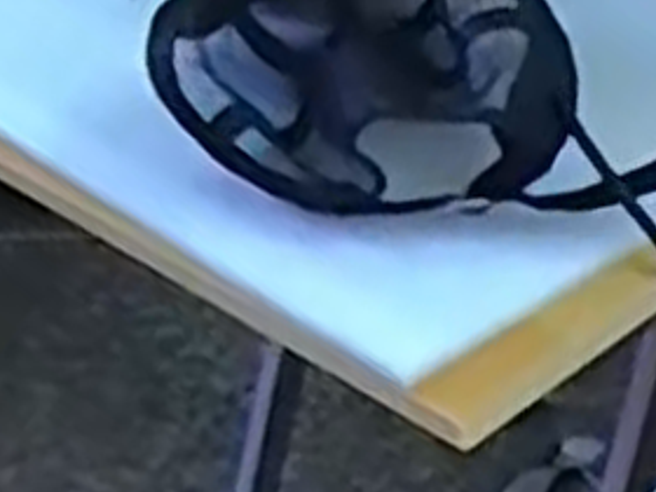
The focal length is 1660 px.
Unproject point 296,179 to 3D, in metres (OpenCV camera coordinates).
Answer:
(-0.013, -0.027, 0.675)

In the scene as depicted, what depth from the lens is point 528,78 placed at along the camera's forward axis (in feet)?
2.08

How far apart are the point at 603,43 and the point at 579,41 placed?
12 millimetres

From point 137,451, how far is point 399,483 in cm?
22.3

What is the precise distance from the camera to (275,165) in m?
0.68

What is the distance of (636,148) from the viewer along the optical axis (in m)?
0.64

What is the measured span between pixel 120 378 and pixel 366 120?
83.5 centimetres

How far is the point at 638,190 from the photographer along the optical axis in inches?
24.82

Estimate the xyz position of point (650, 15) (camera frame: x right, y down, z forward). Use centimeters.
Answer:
(14.1, -10.1, 71.7)

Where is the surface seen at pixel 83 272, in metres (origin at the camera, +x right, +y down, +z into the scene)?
(-0.229, 0.025, 1.578)

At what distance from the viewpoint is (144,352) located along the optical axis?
145.6 cm

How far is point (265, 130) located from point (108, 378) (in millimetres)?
770

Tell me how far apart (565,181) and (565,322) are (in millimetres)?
60

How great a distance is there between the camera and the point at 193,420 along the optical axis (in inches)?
56.02

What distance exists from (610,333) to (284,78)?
21.8cm

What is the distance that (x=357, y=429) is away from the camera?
136.4 centimetres

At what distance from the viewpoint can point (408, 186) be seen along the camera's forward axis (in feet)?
2.12

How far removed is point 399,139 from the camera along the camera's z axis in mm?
638
